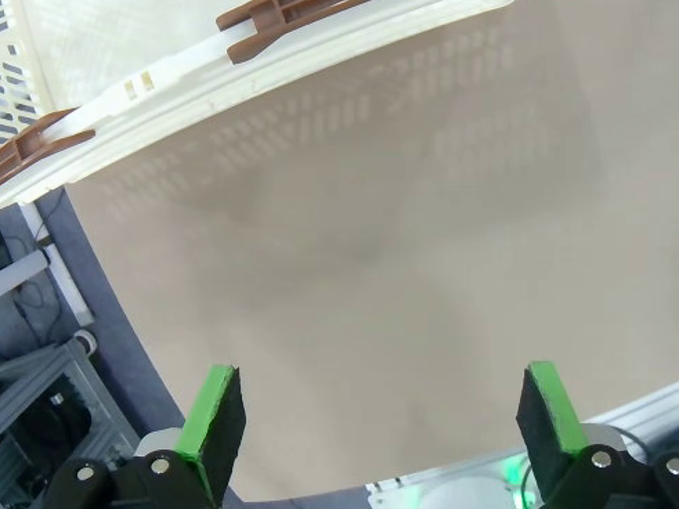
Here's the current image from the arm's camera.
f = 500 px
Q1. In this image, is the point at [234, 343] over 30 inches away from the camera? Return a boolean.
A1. False

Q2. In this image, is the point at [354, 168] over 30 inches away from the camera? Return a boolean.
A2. False

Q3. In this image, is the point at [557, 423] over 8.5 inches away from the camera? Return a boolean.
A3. False

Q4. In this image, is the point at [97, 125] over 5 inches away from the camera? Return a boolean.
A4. True

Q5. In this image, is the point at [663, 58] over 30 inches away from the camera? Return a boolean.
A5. False

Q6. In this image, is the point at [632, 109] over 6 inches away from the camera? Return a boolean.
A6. True

